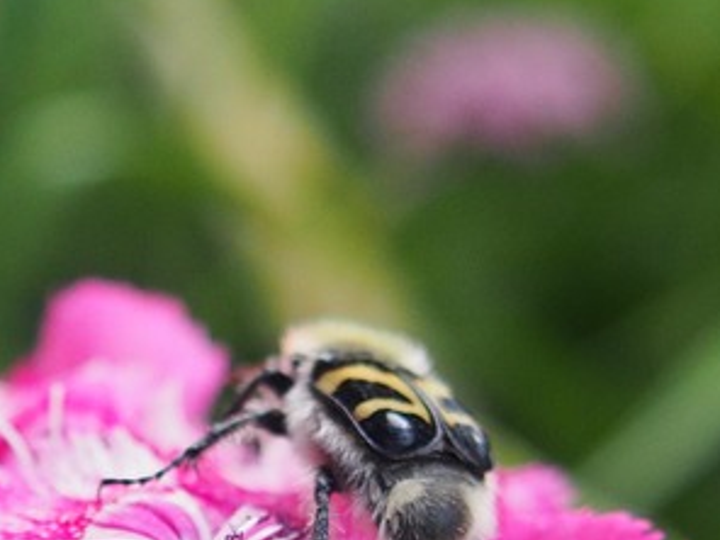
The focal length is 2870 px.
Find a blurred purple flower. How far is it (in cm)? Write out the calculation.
Pixel: (502, 86)
Edges: (375, 103), (631, 71)
Size in the image = √((631 - 375)² + (103 - 71)²) = 258 px
Actual size ≈ 3.3 cm
Distance from the camera = focal length · actual size / size in the image = 2870 · 3.3 / 258 = 36.7 cm
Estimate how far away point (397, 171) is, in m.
0.388
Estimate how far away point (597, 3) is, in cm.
39.0
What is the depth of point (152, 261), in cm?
39.7
